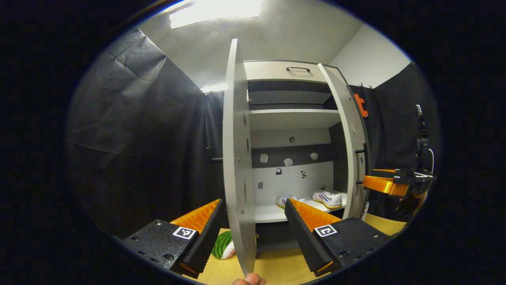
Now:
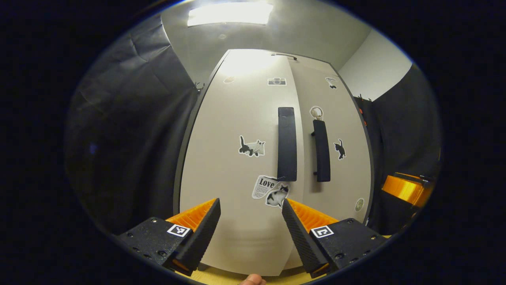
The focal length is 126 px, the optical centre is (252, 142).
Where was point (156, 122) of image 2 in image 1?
[179, 139]
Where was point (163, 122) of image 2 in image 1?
[185, 137]
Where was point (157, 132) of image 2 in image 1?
[183, 148]
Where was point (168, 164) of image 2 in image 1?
[199, 173]
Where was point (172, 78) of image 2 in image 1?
[180, 90]
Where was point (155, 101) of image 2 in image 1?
[172, 119]
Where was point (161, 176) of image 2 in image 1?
[196, 185]
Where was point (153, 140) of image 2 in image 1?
[182, 156]
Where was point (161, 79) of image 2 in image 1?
[170, 95]
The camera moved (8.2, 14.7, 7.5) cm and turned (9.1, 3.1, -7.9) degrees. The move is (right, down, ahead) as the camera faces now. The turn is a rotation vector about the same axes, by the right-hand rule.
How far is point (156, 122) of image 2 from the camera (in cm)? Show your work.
Same point in image 1: (179, 139)
Lens distortion: too large to triangulate
Depth by eye ≈ 54.7 cm
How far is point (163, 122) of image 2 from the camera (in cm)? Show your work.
Same point in image 1: (185, 137)
Lens distortion: too large to triangulate
Depth by eye ≈ 60.7 cm
